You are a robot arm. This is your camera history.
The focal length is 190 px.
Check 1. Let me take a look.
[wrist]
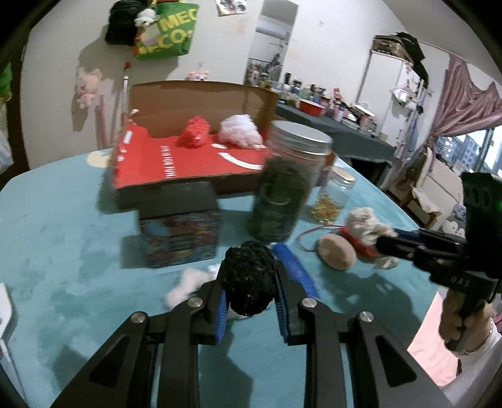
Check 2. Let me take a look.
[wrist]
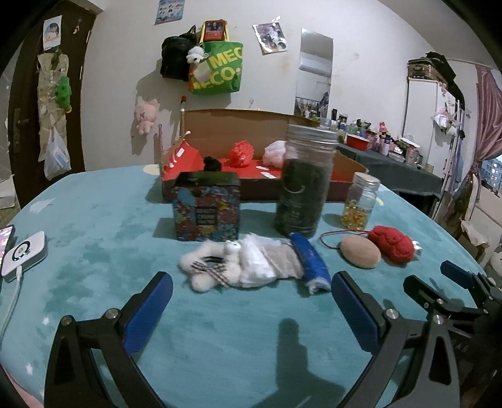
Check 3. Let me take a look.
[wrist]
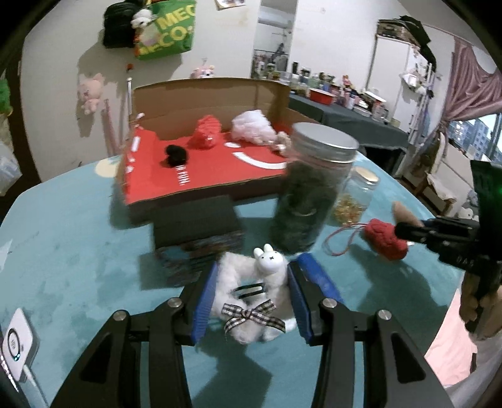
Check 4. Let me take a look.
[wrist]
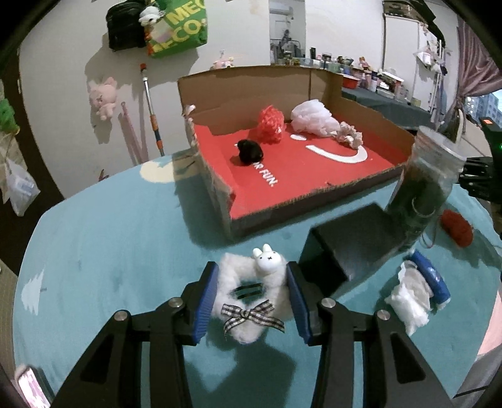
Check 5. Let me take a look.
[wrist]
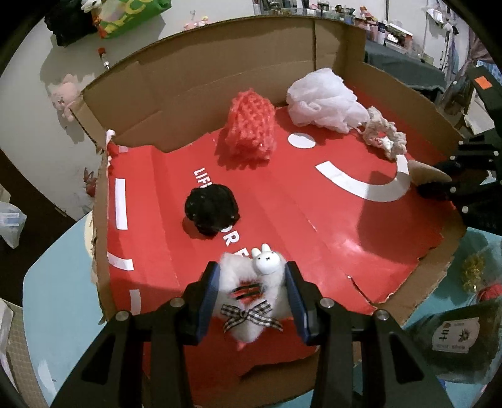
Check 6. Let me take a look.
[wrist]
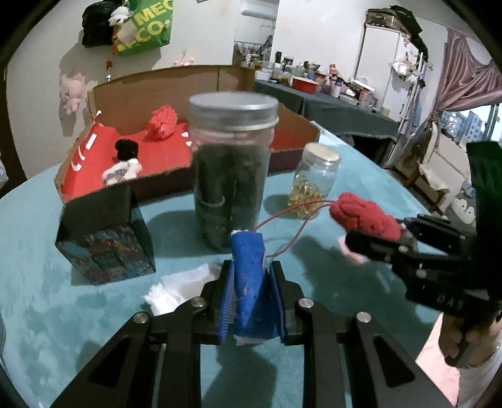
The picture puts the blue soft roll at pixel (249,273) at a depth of 11 cm.
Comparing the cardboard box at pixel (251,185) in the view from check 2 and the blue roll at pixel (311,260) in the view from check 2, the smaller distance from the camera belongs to the blue roll.
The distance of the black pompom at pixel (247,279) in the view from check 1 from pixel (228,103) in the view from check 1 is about 44 cm.
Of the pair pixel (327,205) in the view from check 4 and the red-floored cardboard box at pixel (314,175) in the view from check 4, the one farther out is the red-floored cardboard box at pixel (314,175) in the view from check 4.
